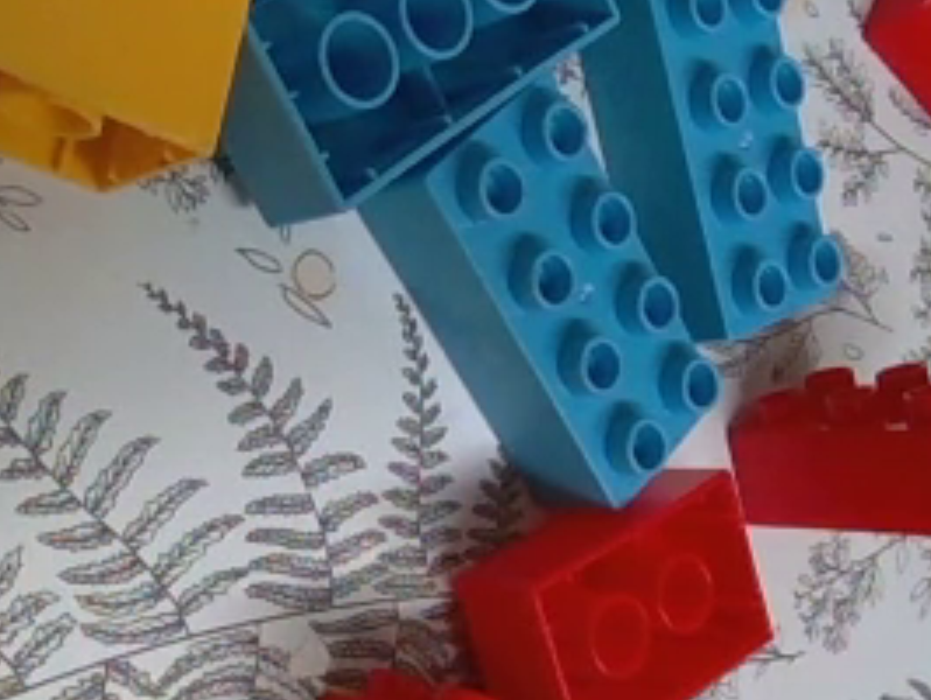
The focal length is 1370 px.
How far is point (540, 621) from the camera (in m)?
0.203
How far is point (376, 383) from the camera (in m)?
0.214
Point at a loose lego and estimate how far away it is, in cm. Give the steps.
Location: (572, 187)
Edges: (458, 145), (659, 470)
Size in the image = sqrt((659 - 458)**2 + (470 - 145)**2) = 382 px
Actual size ~ 6.1 cm
Depth = focal length * actual size / size in the image = 1370 * 6.1 / 382 = 21.9 cm
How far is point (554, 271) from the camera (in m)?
0.207
